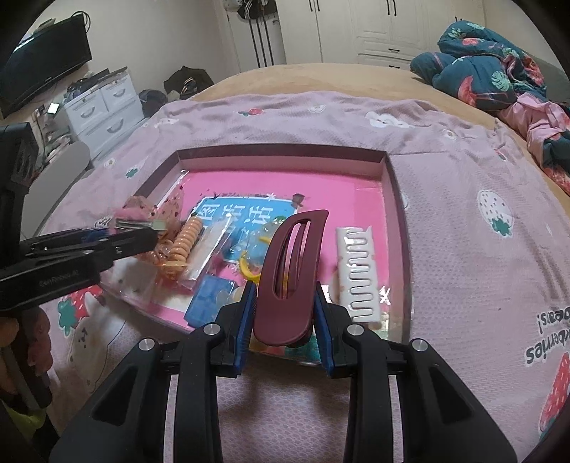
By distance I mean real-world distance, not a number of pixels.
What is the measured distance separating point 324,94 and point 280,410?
56.7cm

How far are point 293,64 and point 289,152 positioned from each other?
1.324m

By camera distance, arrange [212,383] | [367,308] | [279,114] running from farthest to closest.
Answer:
[279,114]
[367,308]
[212,383]

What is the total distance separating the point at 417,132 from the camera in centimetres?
30.5

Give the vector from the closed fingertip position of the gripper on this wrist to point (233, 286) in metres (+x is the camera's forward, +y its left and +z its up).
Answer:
(0.024, 0.037, -0.001)

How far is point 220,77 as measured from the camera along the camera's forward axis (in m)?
2.351

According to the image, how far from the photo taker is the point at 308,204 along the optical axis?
23.0 cm

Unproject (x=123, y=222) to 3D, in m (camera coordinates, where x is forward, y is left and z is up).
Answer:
(0.140, 0.127, 0.009)

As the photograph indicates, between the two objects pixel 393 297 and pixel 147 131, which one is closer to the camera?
pixel 393 297

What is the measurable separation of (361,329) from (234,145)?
10.65 inches

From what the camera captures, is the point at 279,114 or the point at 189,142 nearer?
the point at 189,142

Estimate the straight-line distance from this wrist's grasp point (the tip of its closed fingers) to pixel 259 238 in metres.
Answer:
0.077

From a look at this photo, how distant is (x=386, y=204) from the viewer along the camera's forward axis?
0.213 meters

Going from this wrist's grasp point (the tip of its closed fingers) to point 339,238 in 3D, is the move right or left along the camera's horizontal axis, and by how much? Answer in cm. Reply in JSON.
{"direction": "right", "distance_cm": 3.9}

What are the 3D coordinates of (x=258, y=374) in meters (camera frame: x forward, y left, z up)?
(0.131, 0.018, -0.099)

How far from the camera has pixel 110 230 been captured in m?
0.133

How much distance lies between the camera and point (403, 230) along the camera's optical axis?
0.159 m

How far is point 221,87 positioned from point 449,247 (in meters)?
1.061

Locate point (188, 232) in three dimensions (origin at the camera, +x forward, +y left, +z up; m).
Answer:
(0.200, 0.093, 0.001)

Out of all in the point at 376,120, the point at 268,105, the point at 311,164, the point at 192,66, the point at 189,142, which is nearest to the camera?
the point at 311,164

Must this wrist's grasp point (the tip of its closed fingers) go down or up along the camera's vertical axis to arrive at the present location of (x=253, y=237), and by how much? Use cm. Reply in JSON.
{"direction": "up", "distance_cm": 3.3}

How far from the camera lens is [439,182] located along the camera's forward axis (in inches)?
8.53

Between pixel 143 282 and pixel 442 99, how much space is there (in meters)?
0.991

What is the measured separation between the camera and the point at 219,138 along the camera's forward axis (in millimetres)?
344

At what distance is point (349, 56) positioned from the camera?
1669 mm

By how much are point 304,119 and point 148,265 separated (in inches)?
13.51
